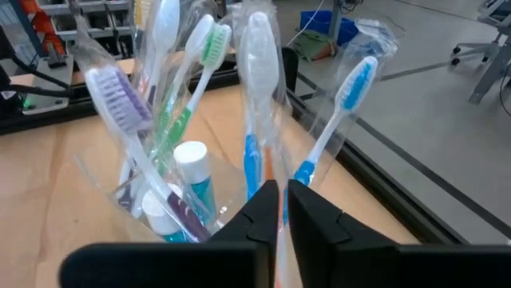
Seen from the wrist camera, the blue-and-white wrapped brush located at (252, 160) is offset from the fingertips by 0.5 inches to the left.
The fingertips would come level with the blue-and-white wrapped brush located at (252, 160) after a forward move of 2.0 inches.
